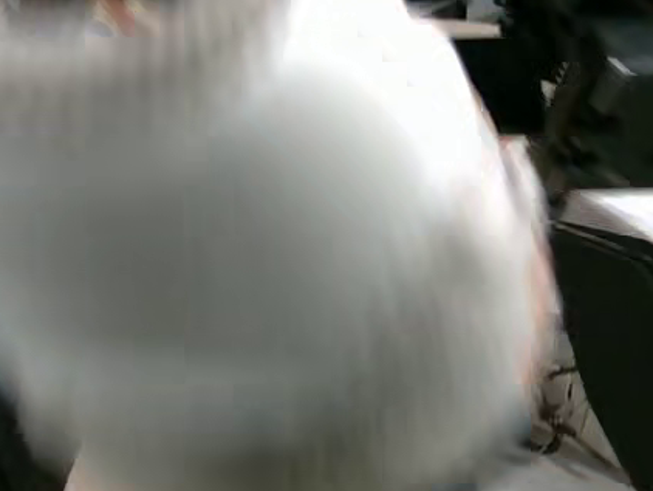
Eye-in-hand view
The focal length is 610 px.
[request] How far from the camera would you say pixel (644, 278) is? Round it.
[reply] 3 inches
[request] How far do you reckon pixel (324, 180) is from pixel (644, 445)? Round it.
[reply] 2 inches
[request] What depth would a depth sensor at the camera report for pixel (392, 488)? Round it.
[reply] 3 inches
[request] please estimate depth for pixel (314, 206)
Round it.
[reply] 2 inches
[request] Work out how far pixel (17, 422) is from the camera's viewpoint. Round it.
[reply] 3 inches
